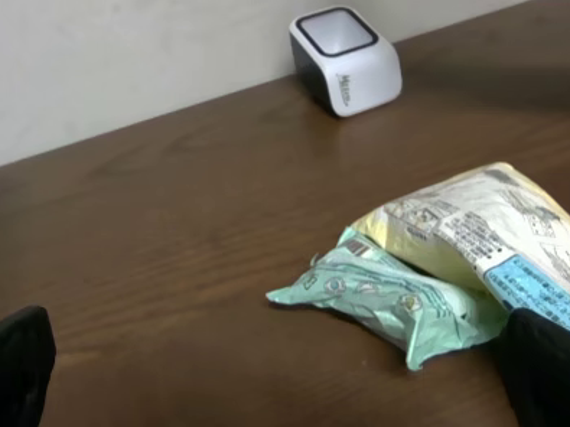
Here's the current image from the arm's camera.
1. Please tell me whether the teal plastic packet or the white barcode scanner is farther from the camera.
white barcode scanner
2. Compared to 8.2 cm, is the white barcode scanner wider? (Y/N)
Y
